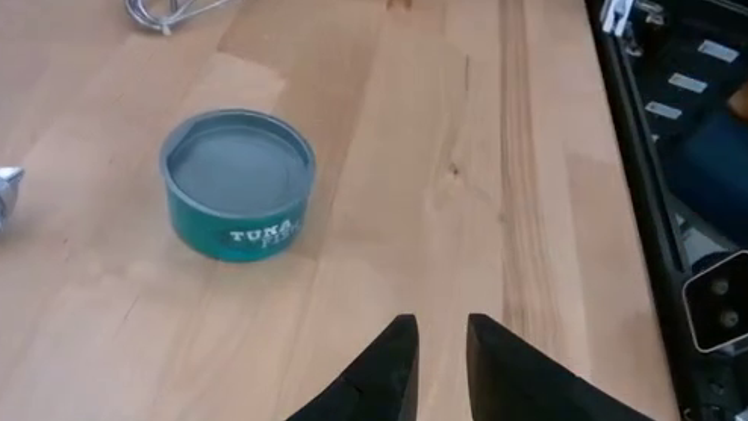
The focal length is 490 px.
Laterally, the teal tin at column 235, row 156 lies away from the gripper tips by 8.2 centimeters to the left.
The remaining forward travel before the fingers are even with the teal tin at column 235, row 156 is 12.4 centimeters.
